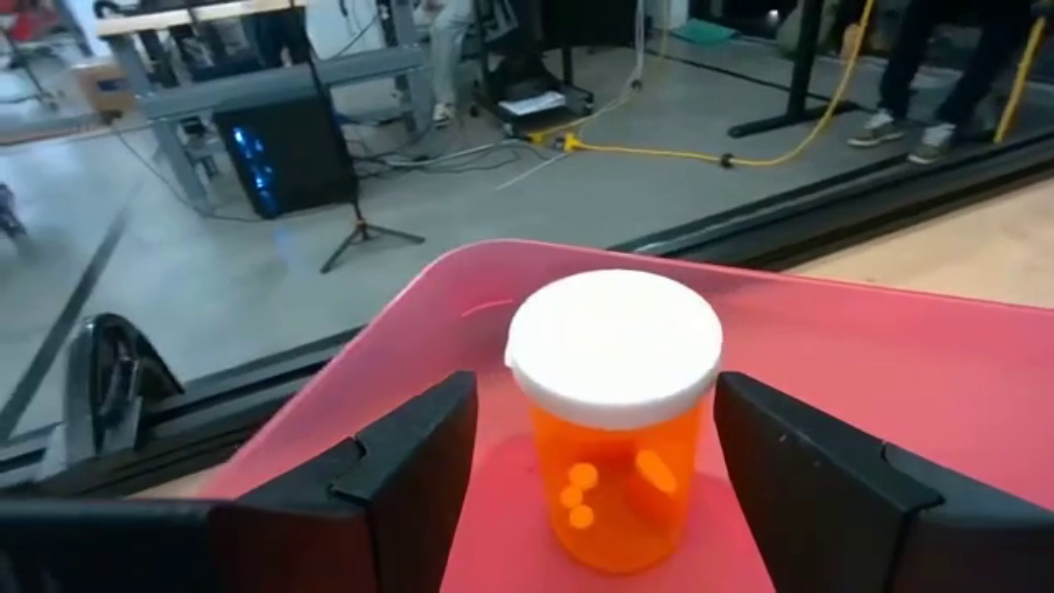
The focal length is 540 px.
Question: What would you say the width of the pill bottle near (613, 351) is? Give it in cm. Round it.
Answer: roughly 4 centimetres

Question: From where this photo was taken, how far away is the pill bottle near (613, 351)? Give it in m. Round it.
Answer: roughly 0.10 metres

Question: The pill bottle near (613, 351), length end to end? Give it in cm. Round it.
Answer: roughly 7 centimetres

